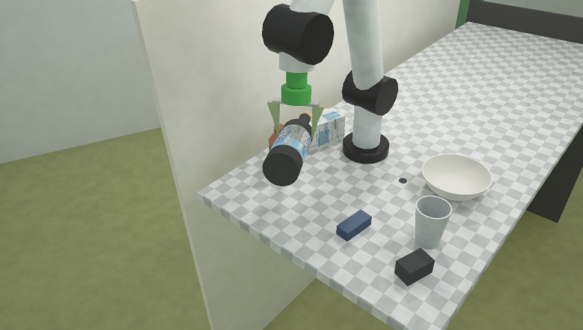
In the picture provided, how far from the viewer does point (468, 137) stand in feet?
4.34

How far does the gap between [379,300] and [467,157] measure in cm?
49.2

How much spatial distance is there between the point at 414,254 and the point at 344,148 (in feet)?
1.40

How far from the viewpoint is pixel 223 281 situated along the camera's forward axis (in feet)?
4.97

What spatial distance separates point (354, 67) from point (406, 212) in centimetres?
37.8

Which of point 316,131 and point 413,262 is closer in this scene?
point 413,262

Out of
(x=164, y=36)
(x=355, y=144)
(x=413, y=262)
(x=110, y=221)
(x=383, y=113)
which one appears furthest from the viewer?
(x=110, y=221)

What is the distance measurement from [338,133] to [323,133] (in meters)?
0.06

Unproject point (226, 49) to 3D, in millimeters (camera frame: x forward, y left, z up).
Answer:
(1136, 168, 300)

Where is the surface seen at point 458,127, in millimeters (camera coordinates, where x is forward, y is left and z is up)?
(1367, -521, 117)

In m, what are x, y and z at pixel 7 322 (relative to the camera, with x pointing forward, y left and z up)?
(1.946, 1.260, -0.696)

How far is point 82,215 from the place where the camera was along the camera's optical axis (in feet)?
8.20

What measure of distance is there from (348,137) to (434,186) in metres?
0.31

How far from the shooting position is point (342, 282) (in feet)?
2.96

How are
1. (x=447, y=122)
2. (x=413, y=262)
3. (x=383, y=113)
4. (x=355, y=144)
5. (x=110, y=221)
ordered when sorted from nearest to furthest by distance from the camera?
(x=413, y=262) → (x=383, y=113) → (x=355, y=144) → (x=447, y=122) → (x=110, y=221)

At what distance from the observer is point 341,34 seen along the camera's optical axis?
149.4 cm

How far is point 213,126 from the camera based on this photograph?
1.21 meters

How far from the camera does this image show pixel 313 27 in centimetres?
84.7

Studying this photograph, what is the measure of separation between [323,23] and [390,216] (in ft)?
1.57

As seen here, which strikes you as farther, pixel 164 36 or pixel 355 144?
pixel 355 144

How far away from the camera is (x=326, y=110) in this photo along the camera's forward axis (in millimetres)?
1322

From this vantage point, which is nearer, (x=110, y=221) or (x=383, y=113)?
(x=383, y=113)

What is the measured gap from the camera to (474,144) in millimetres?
1291
